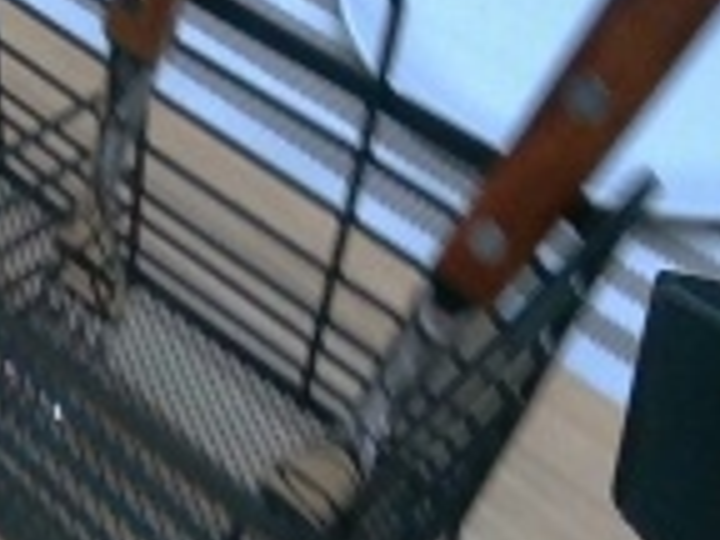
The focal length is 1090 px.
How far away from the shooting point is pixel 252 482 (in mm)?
286

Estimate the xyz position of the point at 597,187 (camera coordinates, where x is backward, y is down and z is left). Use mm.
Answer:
(-380, -27, -74)

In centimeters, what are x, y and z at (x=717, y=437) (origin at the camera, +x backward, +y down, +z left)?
(-9.3, 1.3, -2.7)

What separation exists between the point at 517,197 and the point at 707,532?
0.260 ft

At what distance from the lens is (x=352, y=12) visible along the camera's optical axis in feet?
1.322

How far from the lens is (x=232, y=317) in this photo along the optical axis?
31.9 cm

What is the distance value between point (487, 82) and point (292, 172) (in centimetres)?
8.5

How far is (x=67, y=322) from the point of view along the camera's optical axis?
1.003ft

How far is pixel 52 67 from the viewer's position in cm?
38.1

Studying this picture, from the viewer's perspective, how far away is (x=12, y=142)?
346 mm

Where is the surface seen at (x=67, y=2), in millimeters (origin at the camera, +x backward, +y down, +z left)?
(-405, -103, 112)

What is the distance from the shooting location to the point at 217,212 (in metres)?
0.349

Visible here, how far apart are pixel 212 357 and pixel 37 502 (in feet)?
0.224

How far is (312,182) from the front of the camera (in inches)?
14.46

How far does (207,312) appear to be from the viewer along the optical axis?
1.051 ft

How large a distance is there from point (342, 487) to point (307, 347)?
4.4cm
